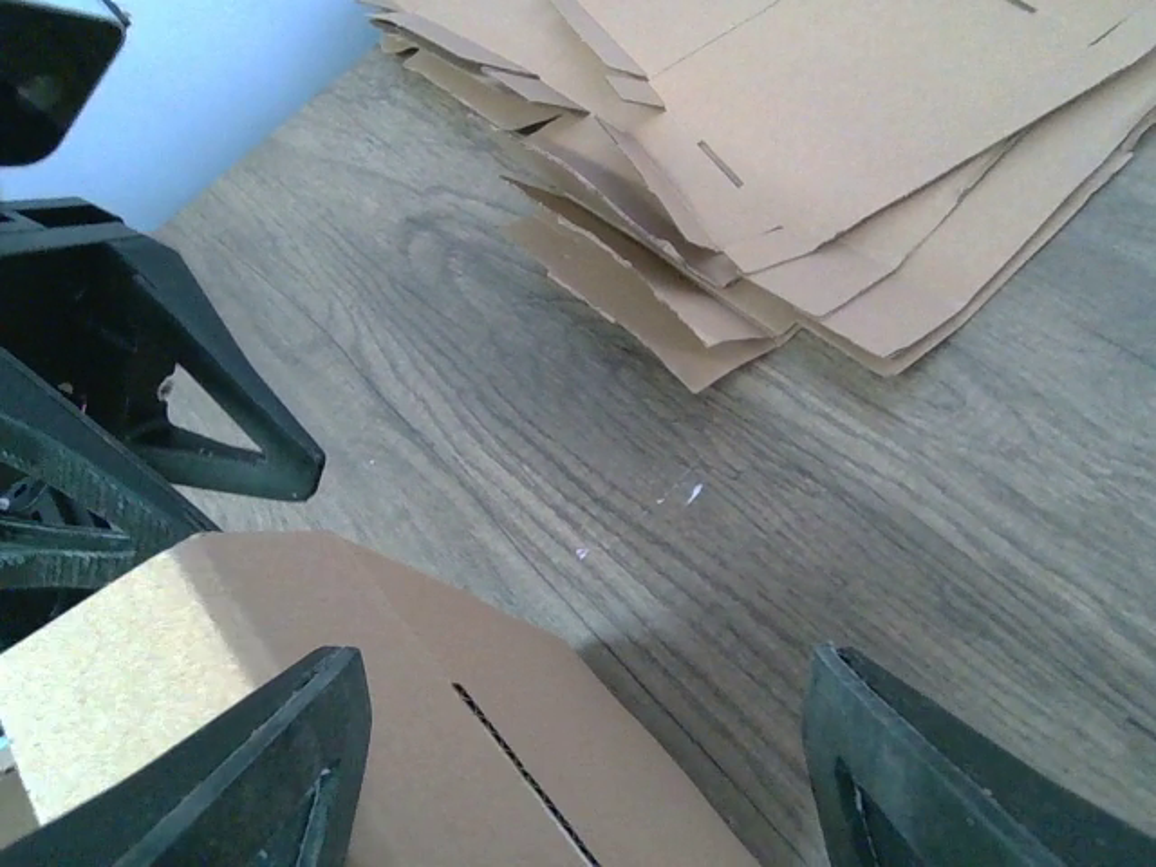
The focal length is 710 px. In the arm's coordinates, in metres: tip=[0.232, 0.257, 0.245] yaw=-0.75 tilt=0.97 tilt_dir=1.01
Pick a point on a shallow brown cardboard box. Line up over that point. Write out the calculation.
Shallow brown cardboard box: pixel (170, 645)
Spot straight below the gripper: (733, 780)
Error right in the picture: about -0.060 m
Error up in the picture: about 0.006 m
Picture right, in the arm's axes = (cos(yaw), sin(yaw)) = (cos(-0.75), sin(-0.75)) = (0.732, -0.682)
Picture up, in the arm's axes = (-sin(yaw), cos(yaw)) = (0.682, 0.732)
Move = error right * picture right + error up * picture up = -0.060 * (0.732, -0.682) + 0.006 * (0.682, 0.732) = (-0.040, 0.045) m
Goal = tip + move = (0.232, 0.257) + (-0.040, 0.045) = (0.192, 0.302) m
Length of the move = sqrt((-0.040)^2 + 0.045^2) = 0.060 m
Lined up to begin with (within 0.02 m)? 0.060 >= 0.02, so no
